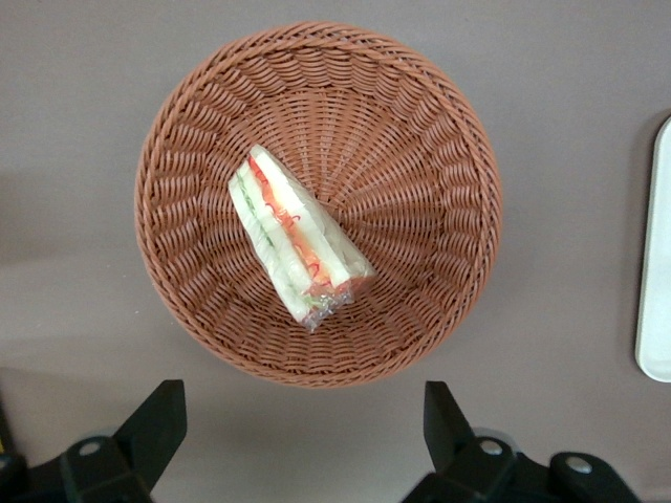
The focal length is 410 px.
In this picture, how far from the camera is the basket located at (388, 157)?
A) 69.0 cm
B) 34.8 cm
B
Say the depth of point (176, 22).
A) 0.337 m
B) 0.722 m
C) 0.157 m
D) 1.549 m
A
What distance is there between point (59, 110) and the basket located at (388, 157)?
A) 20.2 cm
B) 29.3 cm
B
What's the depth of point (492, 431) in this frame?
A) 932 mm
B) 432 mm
B
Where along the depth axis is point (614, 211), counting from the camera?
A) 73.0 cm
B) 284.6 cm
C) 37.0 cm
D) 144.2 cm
C
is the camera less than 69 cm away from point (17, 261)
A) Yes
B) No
A
